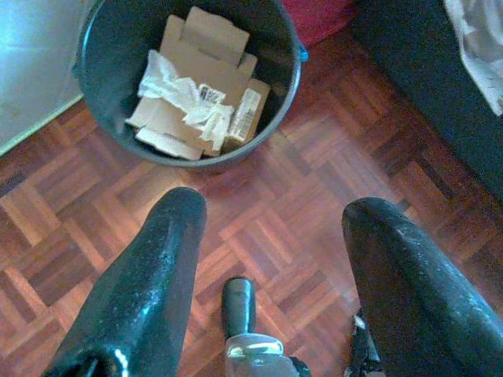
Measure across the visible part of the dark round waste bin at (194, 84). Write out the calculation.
Physical span ≈ 28.2 cm
Edge pixels: (79, 84), (297, 84)
Span in the image = 297 - 79 = 218 px
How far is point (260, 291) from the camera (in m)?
0.68
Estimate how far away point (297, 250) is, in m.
0.69
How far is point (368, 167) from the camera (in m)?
0.71
